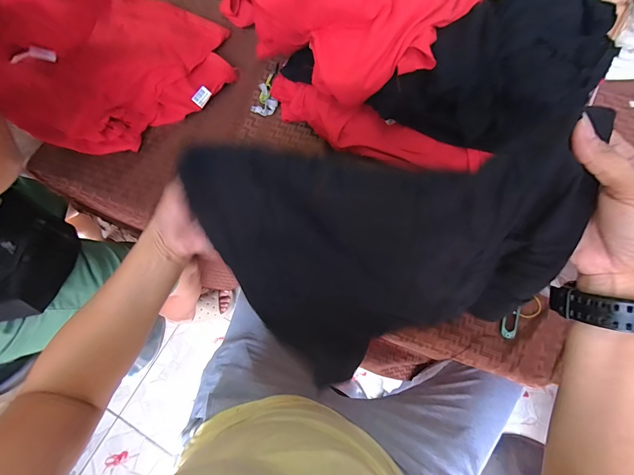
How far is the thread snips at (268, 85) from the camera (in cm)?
59.5
